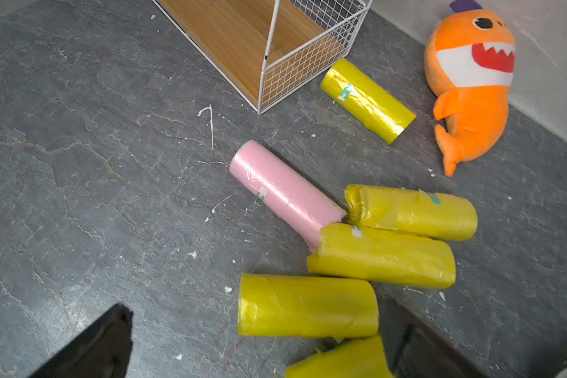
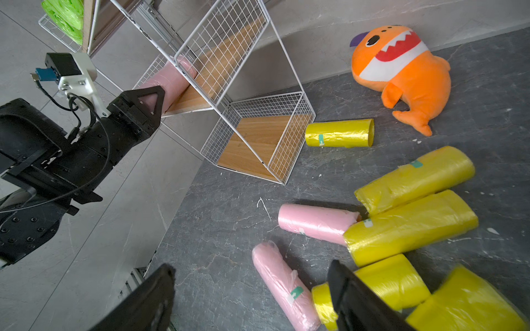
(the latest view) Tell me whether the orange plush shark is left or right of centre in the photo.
right
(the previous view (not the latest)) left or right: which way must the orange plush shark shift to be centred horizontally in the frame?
left
